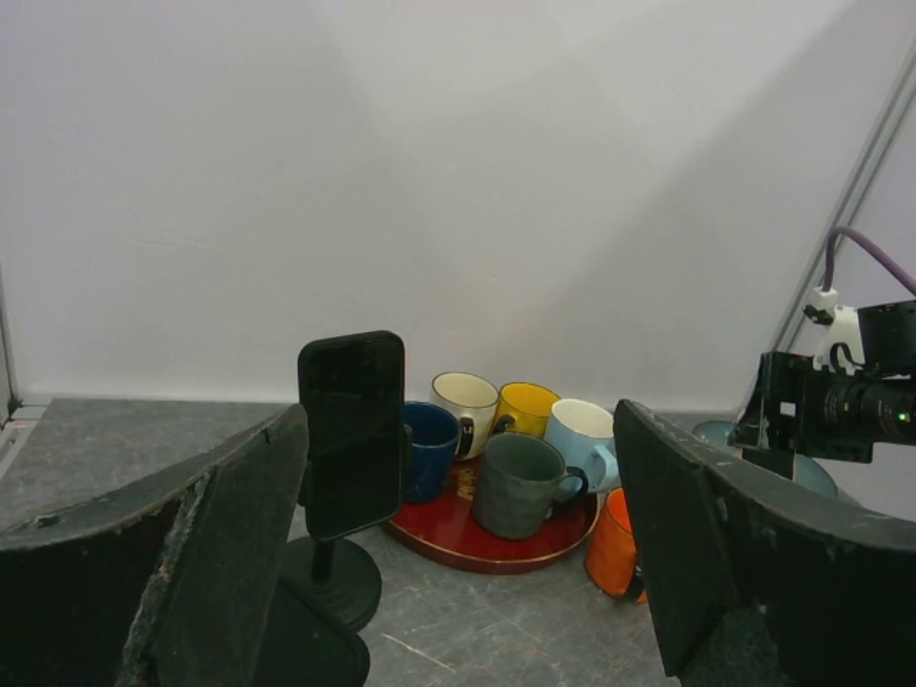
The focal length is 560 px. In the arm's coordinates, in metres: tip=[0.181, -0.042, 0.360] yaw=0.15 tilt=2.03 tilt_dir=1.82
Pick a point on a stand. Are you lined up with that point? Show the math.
Stand: pixel (335, 571)
Spot straight below the gripper: below the image
Error right in the image ≈ -0.052 m
Error up in the image ≈ 0.257 m
Image right, in the arm's axes = (cos(yaw), sin(yaw)) = (cos(0.15), sin(0.15)) = (0.989, 0.149)
Image up, in the arm's axes = (-sin(yaw), cos(yaw)) = (-0.149, 0.989)
Move = error right × image right + error up × image up = -0.052 × (0.989, 0.149) + 0.257 × (-0.149, 0.989) = (-0.090, 0.246) m
New position = tip + move = (0.181, -0.042) + (-0.090, 0.246) = (0.091, 0.204) m
Distance to move = √((-0.090)² + 0.246²) = 0.262 m
Lined up (within 0.02 m)? 0.262 ≥ 0.02, so no
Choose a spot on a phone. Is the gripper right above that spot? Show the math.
Phone: pixel (351, 375)
Spot straight below the gripper: below the image
Error right in the image ≈ -0.054 m
Error up in the image ≈ 0.208 m
Image right, in the arm's axes = (cos(yaw), sin(yaw)) = (cos(0.15), sin(0.15)) = (0.989, 0.149)
Image up, in the arm's axes = (-sin(yaw), cos(yaw)) = (-0.149, 0.989)
Move = error right × image right + error up × image up = -0.054 × (0.989, 0.149) + 0.208 × (-0.149, 0.989) = (-0.084, 0.198) m
New position = tip + move = (0.181, -0.042) + (-0.084, 0.198) = (0.097, 0.156) m
Distance to move = √((-0.084)² + 0.198²) = 0.215 m
Lined up (within 0.02 m)? 0.215 ≥ 0.02, so no
